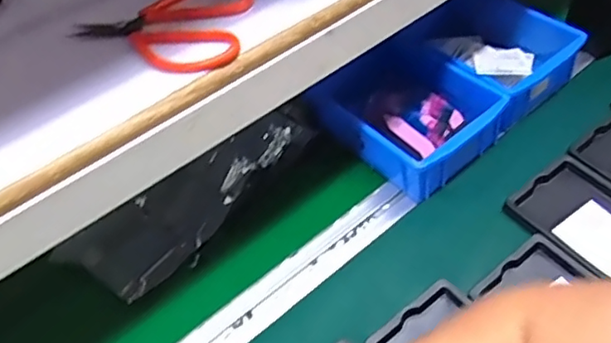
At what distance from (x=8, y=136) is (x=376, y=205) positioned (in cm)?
32.0

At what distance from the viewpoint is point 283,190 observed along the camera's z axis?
62.5cm

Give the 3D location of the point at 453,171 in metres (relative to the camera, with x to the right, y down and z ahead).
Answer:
(0.151, 0.000, 0.599)

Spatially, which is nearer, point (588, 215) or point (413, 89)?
point (588, 215)

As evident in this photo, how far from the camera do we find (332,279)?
560 millimetres

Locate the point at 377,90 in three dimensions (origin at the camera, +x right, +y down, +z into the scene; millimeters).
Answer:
(78, -87, 640)

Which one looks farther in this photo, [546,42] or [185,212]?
[546,42]

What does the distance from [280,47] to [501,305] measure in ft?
0.735

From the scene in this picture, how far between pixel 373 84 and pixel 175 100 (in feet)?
0.968

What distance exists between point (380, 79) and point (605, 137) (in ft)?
0.796

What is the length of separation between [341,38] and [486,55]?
197 millimetres

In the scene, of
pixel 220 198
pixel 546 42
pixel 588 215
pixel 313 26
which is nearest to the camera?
pixel 313 26

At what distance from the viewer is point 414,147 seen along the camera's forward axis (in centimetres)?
60.9

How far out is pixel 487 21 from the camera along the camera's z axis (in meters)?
0.701

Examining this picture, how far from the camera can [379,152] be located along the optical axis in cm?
58.5

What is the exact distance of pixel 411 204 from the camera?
58.3cm

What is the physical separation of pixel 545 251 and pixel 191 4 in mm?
360

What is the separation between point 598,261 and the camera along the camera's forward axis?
509 mm

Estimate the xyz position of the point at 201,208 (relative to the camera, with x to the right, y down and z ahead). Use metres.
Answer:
(-0.098, 0.035, 0.598)

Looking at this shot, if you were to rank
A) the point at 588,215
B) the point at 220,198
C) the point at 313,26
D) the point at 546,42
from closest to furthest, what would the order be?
the point at 313,26 → the point at 588,215 → the point at 220,198 → the point at 546,42

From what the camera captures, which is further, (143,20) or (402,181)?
(402,181)

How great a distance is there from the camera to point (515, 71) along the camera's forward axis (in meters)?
0.597

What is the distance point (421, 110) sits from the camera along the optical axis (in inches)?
25.05
